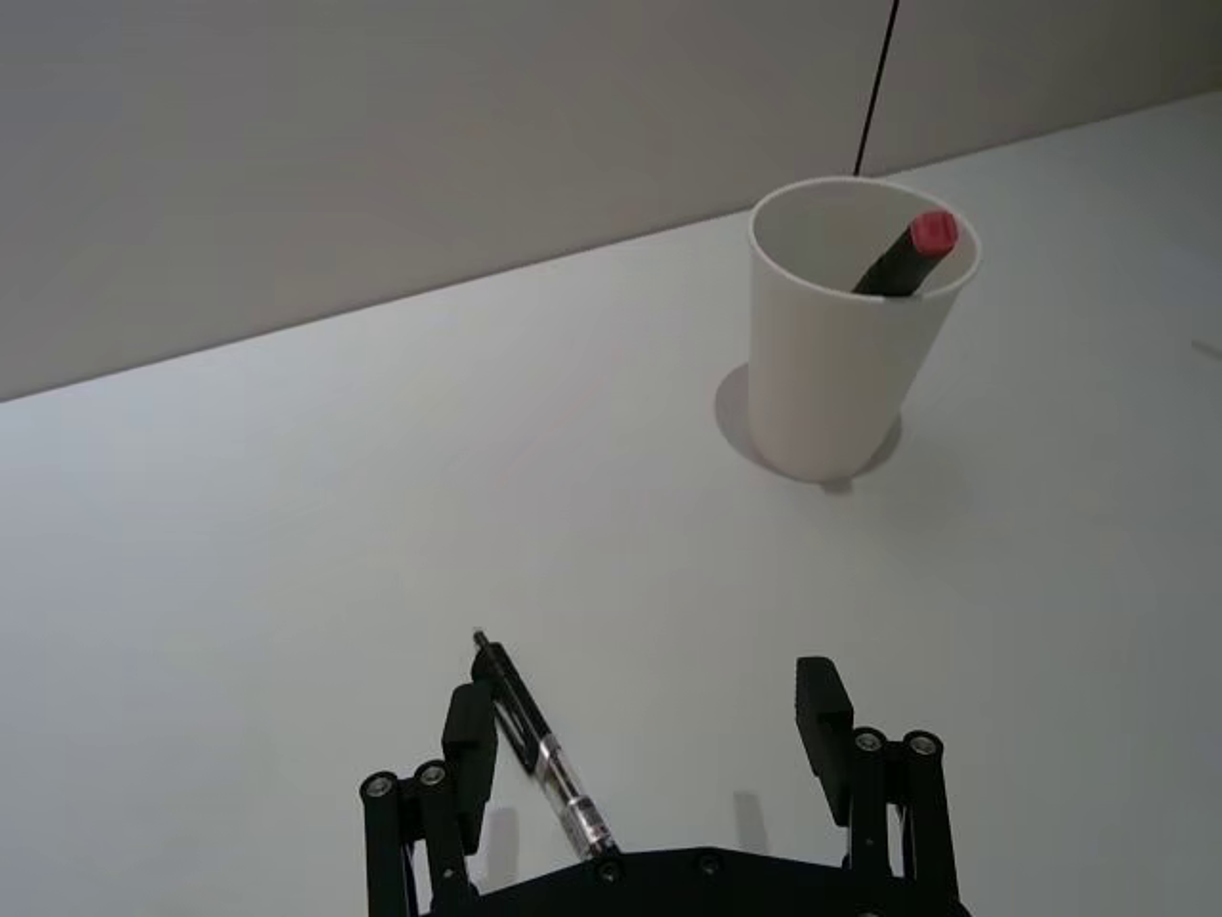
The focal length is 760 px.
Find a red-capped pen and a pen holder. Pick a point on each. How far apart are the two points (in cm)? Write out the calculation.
Red-capped pen: pixel (911, 253), depth ≈ 23.5 cm
Pen holder: pixel (850, 325), depth ≈ 26.6 cm
Difference in the image plane ≈ 2.1 cm
Depth difference = 26.6 − 23.5 = 3.1 cm
Straight-line distance = √(difference in the image plane² + depth difference²) = √(2.1² + 3.1²) = 3.7 cm
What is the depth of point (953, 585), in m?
0.316
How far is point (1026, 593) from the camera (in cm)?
31.4
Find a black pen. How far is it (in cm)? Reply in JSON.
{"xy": [545, 776], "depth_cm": 25.5}
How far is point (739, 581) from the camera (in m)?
0.313
